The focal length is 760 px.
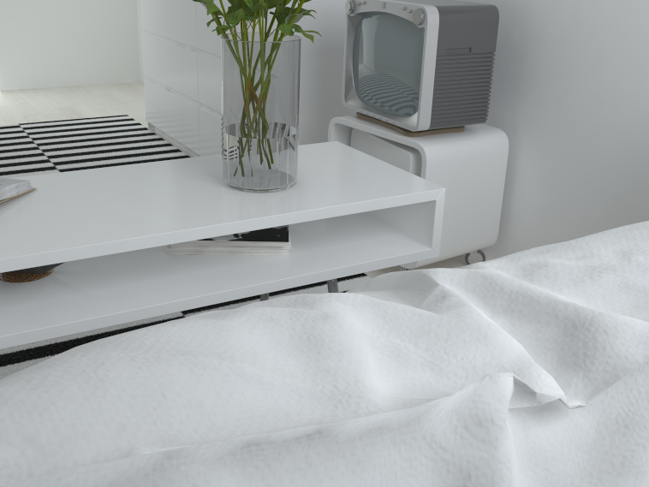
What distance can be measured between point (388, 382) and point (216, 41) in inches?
120

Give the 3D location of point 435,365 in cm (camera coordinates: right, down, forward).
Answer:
(4, 5, 31)

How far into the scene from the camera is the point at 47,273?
149 cm

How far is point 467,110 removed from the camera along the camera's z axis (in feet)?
7.30

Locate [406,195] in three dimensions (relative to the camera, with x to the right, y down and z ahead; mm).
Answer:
(171, -101, 1595)

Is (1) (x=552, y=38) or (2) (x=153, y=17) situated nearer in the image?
(1) (x=552, y=38)

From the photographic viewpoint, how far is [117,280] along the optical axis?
1469mm

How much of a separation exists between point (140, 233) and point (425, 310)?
106 centimetres

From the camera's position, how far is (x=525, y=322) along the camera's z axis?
1.11ft

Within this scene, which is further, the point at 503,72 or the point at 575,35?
the point at 503,72

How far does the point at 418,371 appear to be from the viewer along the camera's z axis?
0.30 metres

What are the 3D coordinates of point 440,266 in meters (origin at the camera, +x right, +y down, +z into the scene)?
(0.39, 0.08, 2.55)

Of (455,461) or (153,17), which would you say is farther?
(153,17)

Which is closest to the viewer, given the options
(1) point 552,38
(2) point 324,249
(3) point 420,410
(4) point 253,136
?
(3) point 420,410

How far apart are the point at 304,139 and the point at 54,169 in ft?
4.19

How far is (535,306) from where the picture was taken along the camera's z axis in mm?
339

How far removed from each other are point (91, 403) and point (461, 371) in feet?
0.51

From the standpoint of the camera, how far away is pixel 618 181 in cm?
208

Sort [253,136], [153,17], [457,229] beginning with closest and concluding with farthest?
[253,136]
[457,229]
[153,17]

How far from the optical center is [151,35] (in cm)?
389

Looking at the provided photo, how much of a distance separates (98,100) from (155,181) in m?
3.55

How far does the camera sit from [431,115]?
2165 millimetres

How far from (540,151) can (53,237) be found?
153 centimetres
